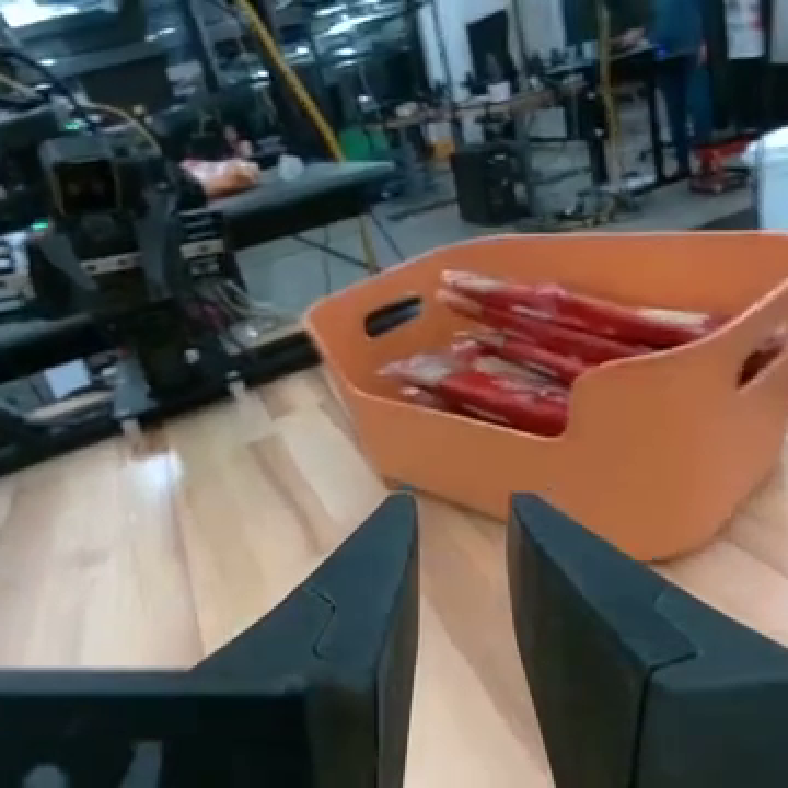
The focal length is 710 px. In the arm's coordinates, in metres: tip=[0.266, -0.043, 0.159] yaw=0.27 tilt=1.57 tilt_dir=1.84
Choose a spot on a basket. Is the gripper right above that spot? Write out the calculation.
Basket: pixel (668, 458)
Going straight down, the gripper lands: below the image
Error right in the image ≈ 0.085 m
Error up in the image ≈ 0.185 m
Image right, in the arm's axes = (cos(yaw), sin(yaw)) = (cos(0.27), sin(0.27)) = (0.964, 0.267)
Image up, in the arm's axes = (-sin(yaw), cos(yaw)) = (-0.267, 0.964)
Move = error right × image right + error up × image up = 0.085 × (0.964, 0.267) + 0.185 × (-0.267, 0.964) = (0.033, 0.201) m
New position = tip + move = (0.266, -0.043) + (0.033, 0.201) = (0.299, 0.158) m
Distance to move = √(0.033² + 0.201²) = 0.204 m
Lined up (within 0.02 m)? 0.204 ≥ 0.02, so no
